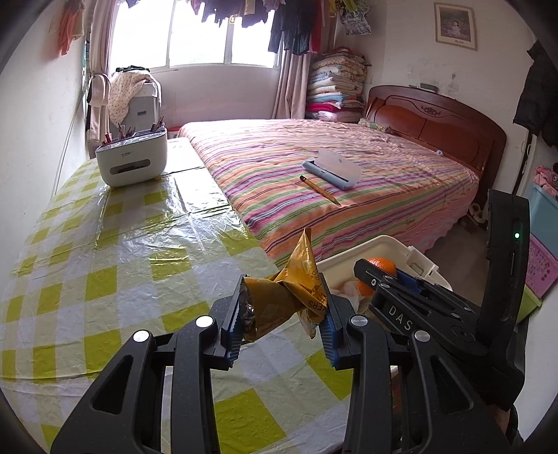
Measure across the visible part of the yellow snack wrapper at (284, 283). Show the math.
Actual size ≈ 3.5 cm
Edges: (245, 286), (321, 282)
Size in pixels = √((321 − 245)² + (286 − 282)²) = 76 px
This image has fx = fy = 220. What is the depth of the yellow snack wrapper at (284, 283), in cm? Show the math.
Distance = focal length × actual size / size in pixels = 220 × 3.5 / 76 = 10.1 cm
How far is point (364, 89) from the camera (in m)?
2.212
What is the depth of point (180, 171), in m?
0.539
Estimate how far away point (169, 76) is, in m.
1.782
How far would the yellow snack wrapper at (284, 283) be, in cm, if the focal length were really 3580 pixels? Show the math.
Distance = focal length × actual size / size in pixels = 3580 × 3.5 / 76 = 164.9 cm
